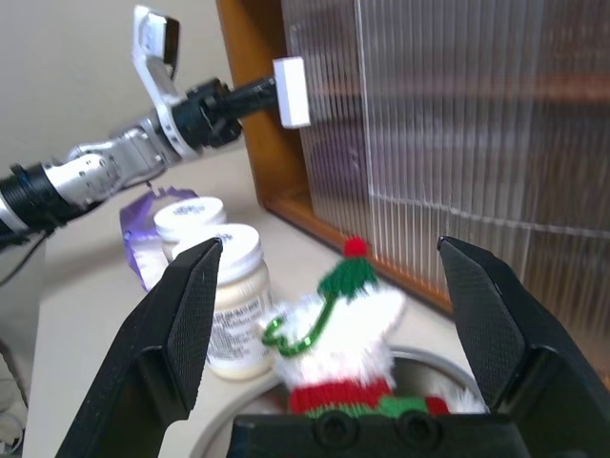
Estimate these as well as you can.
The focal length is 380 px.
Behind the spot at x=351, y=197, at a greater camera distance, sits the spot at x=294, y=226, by 11.3cm.
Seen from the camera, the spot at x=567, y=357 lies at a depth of 6.3cm.
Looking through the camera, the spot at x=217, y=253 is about 10.5cm away.
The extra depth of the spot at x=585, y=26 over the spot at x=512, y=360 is 9.4cm.
